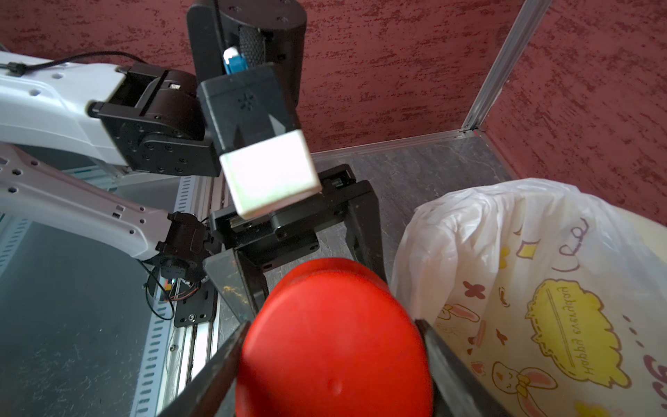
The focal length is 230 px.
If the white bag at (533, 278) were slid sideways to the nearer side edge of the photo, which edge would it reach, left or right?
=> right
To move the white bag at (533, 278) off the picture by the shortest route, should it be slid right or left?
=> right
